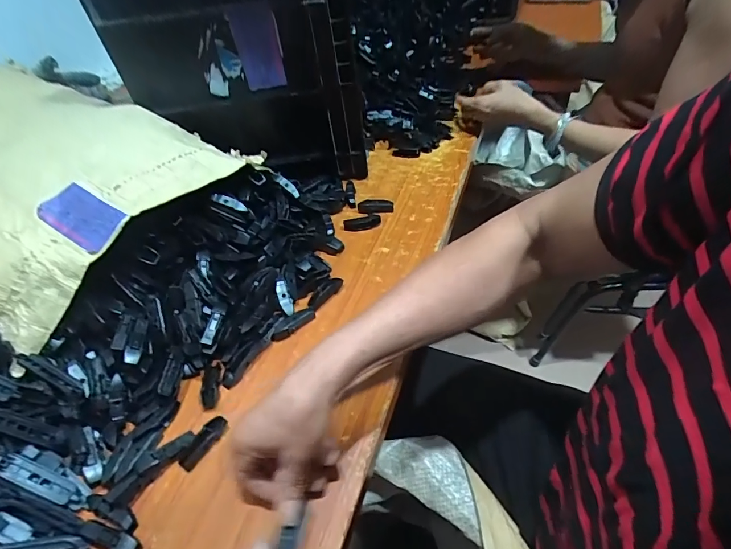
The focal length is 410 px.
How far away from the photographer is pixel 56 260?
15.96 inches

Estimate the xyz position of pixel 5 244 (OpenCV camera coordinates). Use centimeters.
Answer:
(-36.3, -3.0, 41.3)

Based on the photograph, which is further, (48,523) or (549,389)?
(549,389)

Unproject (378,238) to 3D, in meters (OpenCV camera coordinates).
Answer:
(0.018, -0.050, 0.570)

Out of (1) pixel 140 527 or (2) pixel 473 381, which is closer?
(1) pixel 140 527

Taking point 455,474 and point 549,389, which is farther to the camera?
point 549,389

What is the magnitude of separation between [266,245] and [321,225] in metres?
0.090

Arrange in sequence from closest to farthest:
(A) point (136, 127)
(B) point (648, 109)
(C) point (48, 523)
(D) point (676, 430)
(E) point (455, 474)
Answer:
(D) point (676, 430) → (C) point (48, 523) → (E) point (455, 474) → (A) point (136, 127) → (B) point (648, 109)

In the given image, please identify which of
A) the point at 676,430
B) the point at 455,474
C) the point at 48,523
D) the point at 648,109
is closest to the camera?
the point at 676,430

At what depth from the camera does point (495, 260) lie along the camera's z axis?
33.1 cm

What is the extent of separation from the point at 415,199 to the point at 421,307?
31.1cm

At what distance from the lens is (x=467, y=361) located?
553 millimetres

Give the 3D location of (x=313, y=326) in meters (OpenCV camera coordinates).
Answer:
(-0.061, 0.060, 0.480)

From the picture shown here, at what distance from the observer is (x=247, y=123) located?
59.3cm

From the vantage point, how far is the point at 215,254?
1.592ft

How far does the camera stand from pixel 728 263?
0.195 metres

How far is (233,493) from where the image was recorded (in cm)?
36.2

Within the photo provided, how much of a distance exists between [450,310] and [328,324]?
182 mm

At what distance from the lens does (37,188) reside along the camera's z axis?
45.3 centimetres

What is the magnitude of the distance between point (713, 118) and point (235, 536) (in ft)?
1.417

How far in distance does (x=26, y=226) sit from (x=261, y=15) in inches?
13.70

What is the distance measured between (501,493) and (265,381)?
28.3 cm

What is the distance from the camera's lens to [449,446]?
1.520 feet
